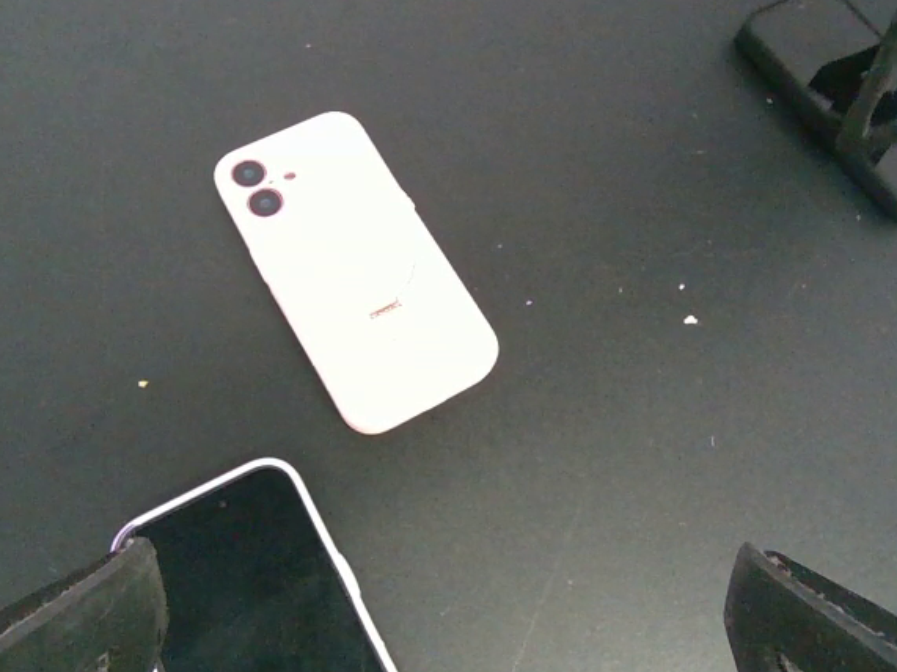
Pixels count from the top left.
At which pixel can you see a phone case, and how far away, in centimeters?

(354, 269), 27.7 cm

